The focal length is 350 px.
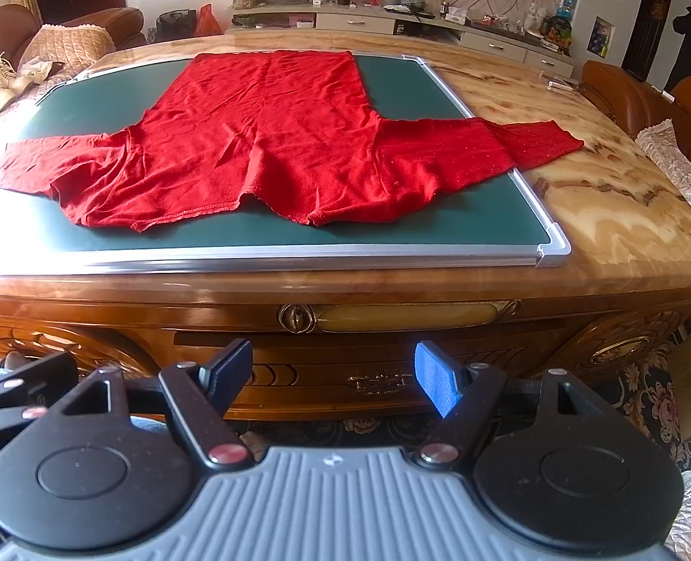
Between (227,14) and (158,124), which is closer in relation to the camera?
(158,124)

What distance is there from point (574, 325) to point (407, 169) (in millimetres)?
340

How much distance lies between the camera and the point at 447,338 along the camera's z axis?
0.39 m

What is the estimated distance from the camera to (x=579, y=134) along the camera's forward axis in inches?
22.91

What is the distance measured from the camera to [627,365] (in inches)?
25.33

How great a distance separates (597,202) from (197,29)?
2.32 metres

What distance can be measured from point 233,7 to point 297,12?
39.6cm

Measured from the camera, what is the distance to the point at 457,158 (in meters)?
0.40

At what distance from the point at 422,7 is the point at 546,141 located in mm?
2030

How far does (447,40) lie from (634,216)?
6.705 feet

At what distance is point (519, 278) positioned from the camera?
1.032ft

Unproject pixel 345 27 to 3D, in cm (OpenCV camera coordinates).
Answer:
(0.8, -150.9, 175.2)

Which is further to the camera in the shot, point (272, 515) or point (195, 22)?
point (195, 22)

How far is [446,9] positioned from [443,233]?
7.750 ft

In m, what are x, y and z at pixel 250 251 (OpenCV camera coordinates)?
(-0.076, -0.023, 0.280)

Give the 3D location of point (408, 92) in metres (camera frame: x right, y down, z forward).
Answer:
(0.106, -0.309, 0.528)

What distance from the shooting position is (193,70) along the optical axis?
0.54 m

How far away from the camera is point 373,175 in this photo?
349 mm

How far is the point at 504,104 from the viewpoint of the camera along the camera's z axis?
59.7 cm

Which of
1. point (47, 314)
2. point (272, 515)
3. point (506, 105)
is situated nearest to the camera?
point (272, 515)

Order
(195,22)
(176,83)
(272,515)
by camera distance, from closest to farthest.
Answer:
1. (272,515)
2. (176,83)
3. (195,22)

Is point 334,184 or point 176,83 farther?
point 176,83

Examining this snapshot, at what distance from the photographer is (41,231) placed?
27.3 cm
